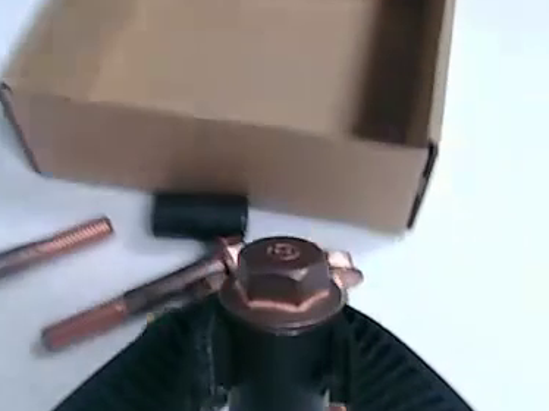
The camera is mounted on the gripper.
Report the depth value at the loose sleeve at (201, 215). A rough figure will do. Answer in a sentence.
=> Along the camera's viewing axis, the loose sleeve at (201, 215) is 0.24m out.
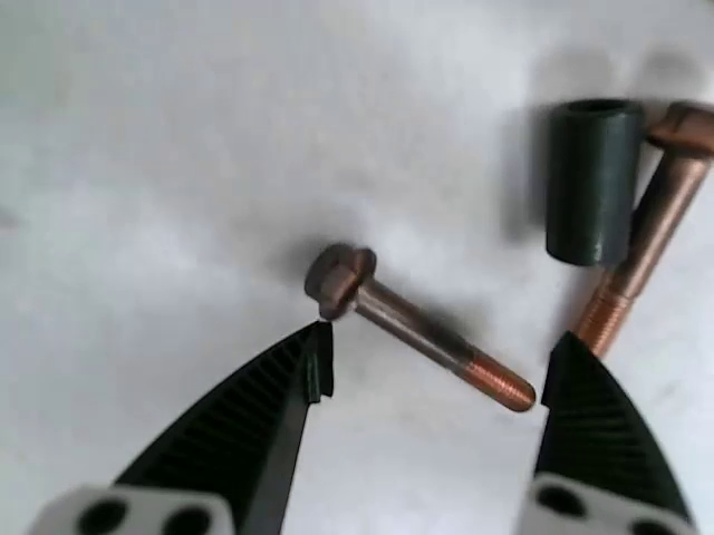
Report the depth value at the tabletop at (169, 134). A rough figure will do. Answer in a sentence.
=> Along the camera's viewing axis, the tabletop at (169, 134) is 0.12m out.
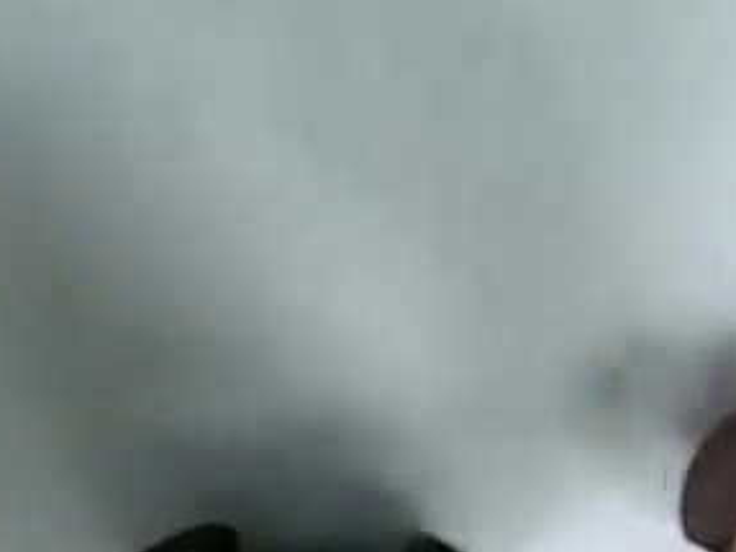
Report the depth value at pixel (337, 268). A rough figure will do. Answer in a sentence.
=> Along the camera's viewing axis, pixel (337, 268) is 0.13m out.
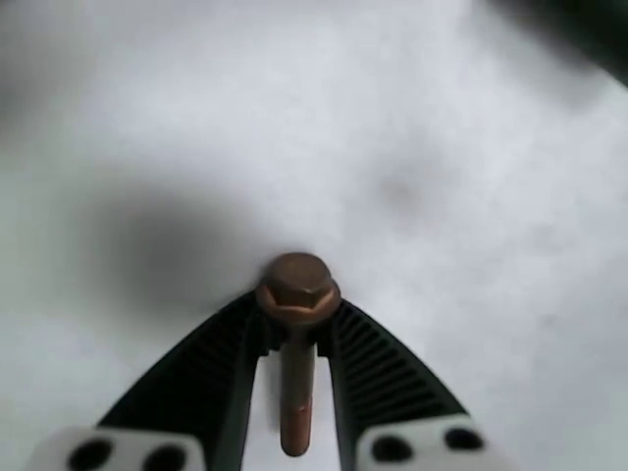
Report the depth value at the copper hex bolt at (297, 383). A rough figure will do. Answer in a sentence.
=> Along the camera's viewing axis, the copper hex bolt at (297, 383) is 0.13m out.
